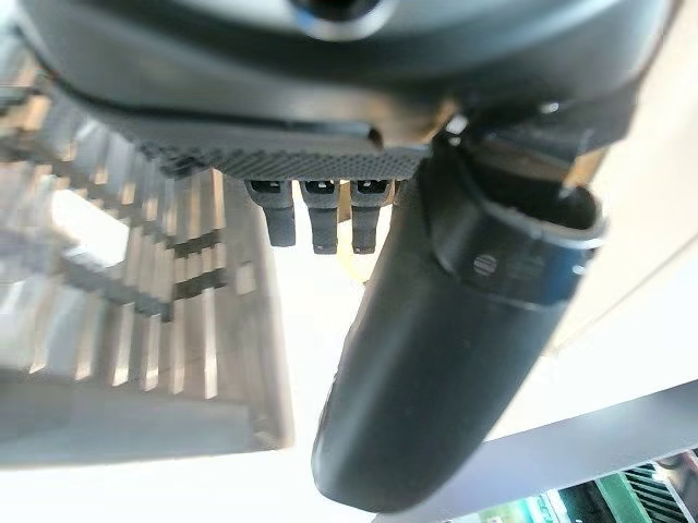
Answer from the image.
<question>Measure the straight-line distance from pixel (352,326) to pixel (221,159). I need it in cm. Tell me briefly.</question>
<answer>It comes to 4.4 cm.</answer>
<question>What depth does the camera see pixel (443,143) at? I need it in cm. Tell me briefly.</question>
<answer>Estimated at 5.6 cm.</answer>
<question>Please tell me the depth of pixel (401,113) as seen from the camera. I need it in cm. Tell me briefly.</question>
<answer>Depth: 5.2 cm.</answer>
<question>What's the distance from my viewpoint to pixel (377,122)? I need it in cm. Tell me briefly.</question>
<answer>The camera is 5.4 cm from pixel (377,122).</answer>
